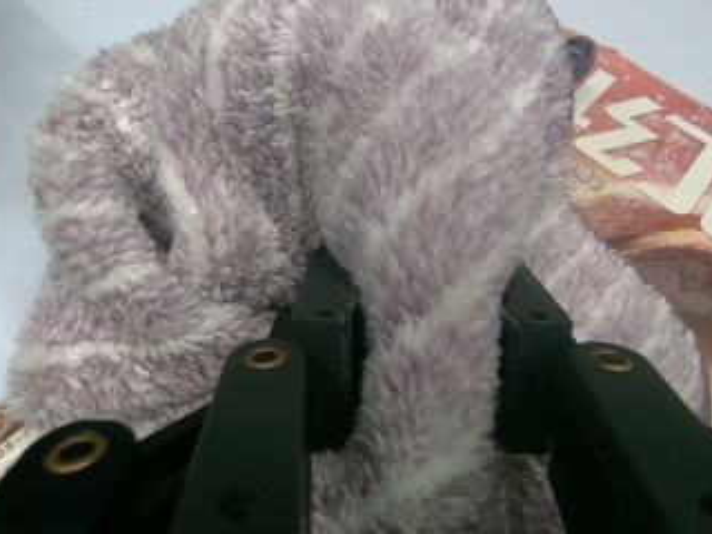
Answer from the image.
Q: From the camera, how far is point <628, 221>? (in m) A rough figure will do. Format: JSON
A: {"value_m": 0.14}
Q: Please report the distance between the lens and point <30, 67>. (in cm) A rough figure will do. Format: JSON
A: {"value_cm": 17}
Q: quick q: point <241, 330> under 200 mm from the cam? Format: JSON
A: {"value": true}
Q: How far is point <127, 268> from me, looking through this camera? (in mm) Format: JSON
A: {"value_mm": 91}
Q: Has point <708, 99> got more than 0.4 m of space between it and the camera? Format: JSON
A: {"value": false}
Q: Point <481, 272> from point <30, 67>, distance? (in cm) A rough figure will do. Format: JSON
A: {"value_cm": 17}
